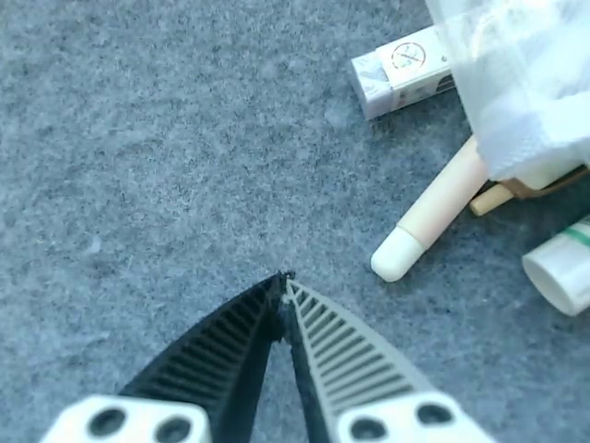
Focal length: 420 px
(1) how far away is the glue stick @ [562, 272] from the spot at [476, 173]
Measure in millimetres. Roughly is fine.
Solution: 37 millimetres.
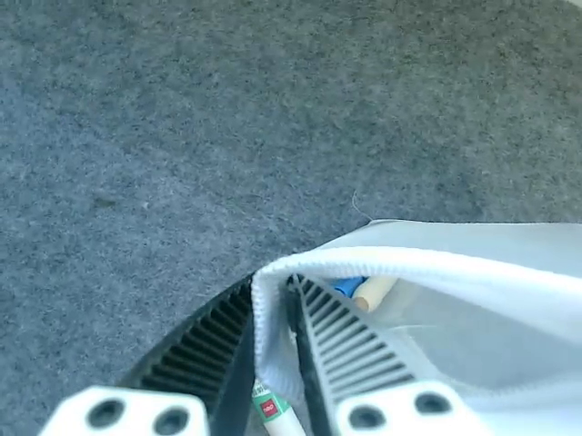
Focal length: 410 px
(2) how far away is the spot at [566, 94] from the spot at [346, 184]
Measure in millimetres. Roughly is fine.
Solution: 186 millimetres.
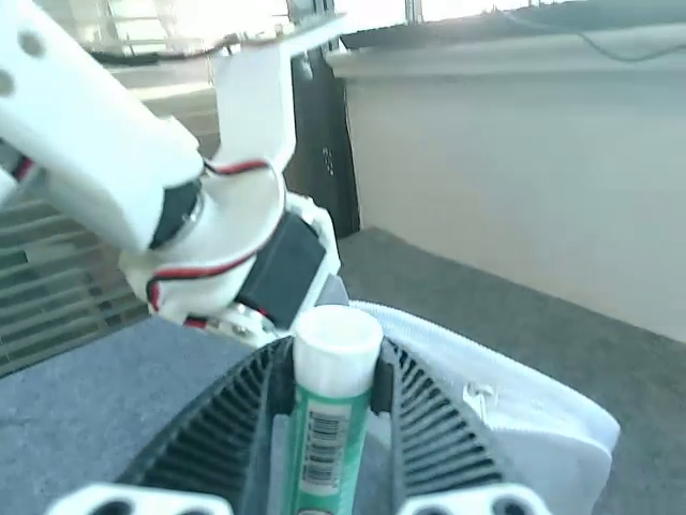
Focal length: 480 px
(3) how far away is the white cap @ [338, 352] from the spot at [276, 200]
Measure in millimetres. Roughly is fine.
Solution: 67 millimetres.
